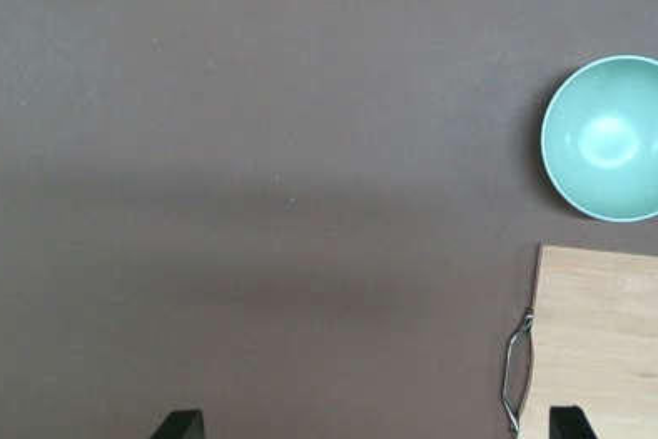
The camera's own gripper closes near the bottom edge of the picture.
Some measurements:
**Question:** Lateral offset, tool tip to the pale green bowl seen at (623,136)? (in centimeters)
**Answer:** 18.9 centimeters right.

**Question:** What is the depth gap between the gripper fingertips and the pale green bowl, along the approach direction only? (in centimeters)
**Answer:** 40.0 centimeters.

